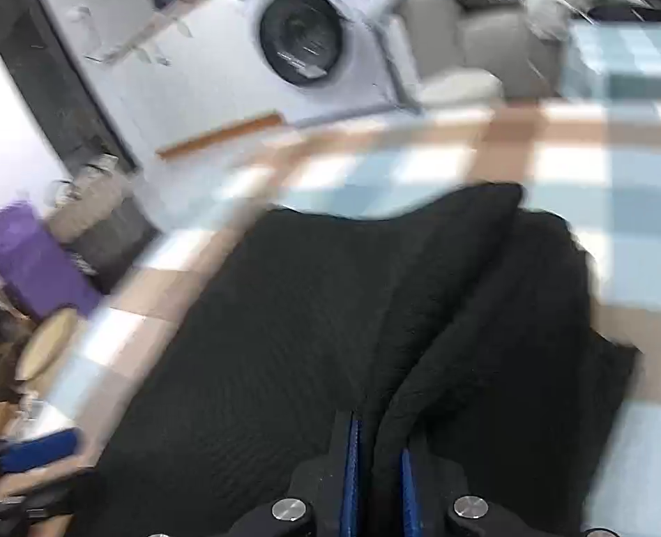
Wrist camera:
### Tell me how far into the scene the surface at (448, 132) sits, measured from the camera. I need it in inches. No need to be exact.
About 15in.

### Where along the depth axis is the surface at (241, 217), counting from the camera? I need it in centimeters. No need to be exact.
About 38cm.

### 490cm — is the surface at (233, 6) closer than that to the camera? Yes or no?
Yes.

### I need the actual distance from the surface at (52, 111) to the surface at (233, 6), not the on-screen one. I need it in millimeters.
About 1867mm.

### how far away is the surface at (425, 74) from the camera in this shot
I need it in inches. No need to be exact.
About 66in.

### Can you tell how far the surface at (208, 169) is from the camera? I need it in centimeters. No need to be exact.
About 241cm.

